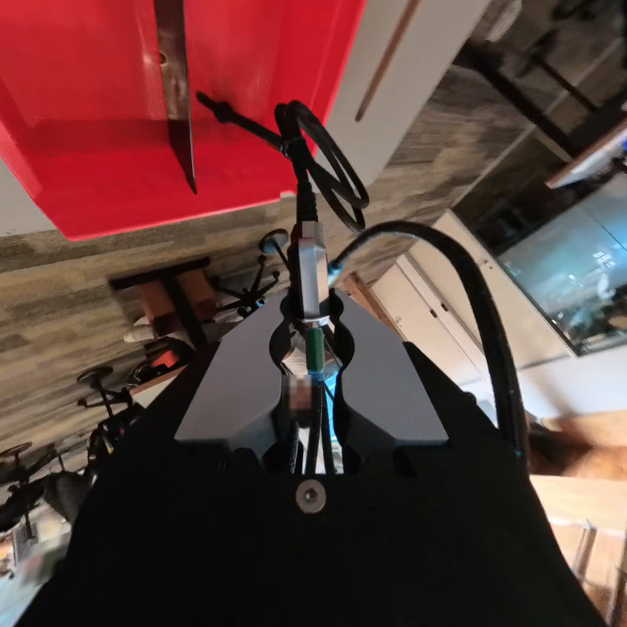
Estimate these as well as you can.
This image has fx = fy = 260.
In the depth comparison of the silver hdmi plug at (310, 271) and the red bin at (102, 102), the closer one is the silver hdmi plug.
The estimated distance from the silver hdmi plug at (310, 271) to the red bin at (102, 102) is 0.322 m.
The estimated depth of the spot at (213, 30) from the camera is 0.263 m.
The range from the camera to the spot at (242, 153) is 0.371 m.
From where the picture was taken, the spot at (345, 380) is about 0.080 m away.
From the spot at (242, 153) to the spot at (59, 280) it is 1.444 m.
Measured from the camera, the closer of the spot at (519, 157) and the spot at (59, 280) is the spot at (59, 280).
